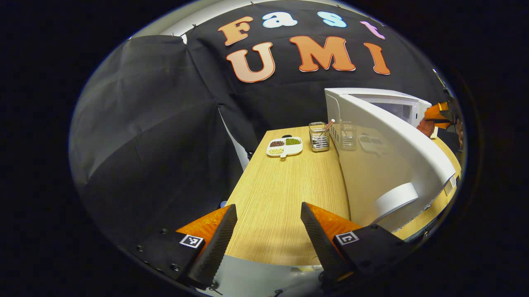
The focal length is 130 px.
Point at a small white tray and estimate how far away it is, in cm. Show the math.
Position in the image: (291, 149)
Edges: (266, 150), (302, 145)
Span in pixels = sqrt((302 - 266)^2 + (150 - 145)^2) = 36 px
True span: about 17.1 cm
Depth = focal length * true span / span in pixels = 130 * 17.1 / 36 = 61.8 cm
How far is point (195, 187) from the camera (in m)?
0.673
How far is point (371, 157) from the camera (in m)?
0.177
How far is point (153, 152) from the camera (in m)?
0.439
